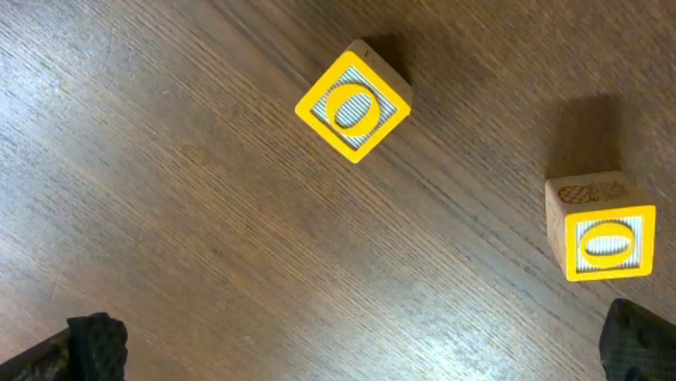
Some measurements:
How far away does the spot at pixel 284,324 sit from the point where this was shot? approx. 0.248 m
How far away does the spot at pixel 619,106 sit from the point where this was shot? approx. 0.172 m
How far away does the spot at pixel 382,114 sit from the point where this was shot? approx. 0.158 m
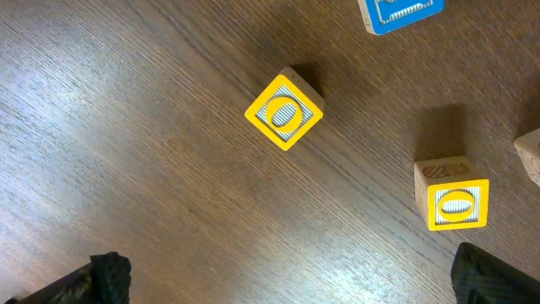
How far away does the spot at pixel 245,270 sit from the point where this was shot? approx. 0.247 m
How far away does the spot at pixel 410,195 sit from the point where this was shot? approx. 0.198 m
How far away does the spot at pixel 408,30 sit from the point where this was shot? approx. 0.162 m
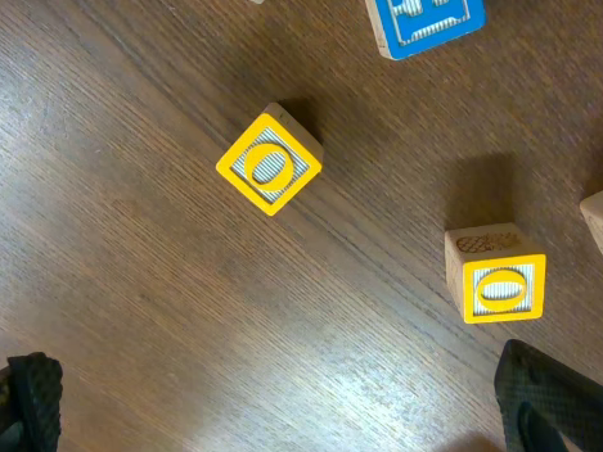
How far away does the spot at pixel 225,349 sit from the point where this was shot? approx. 0.235 m
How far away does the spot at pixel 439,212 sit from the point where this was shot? approx. 0.195 m
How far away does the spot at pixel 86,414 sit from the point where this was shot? approx. 0.266 m
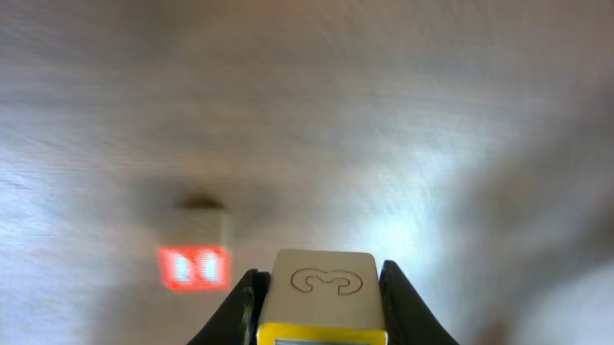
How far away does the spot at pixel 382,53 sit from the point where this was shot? approx. 0.157 m
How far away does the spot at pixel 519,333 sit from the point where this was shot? approx. 0.309 m
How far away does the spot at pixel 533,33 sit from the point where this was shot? approx. 0.164 m
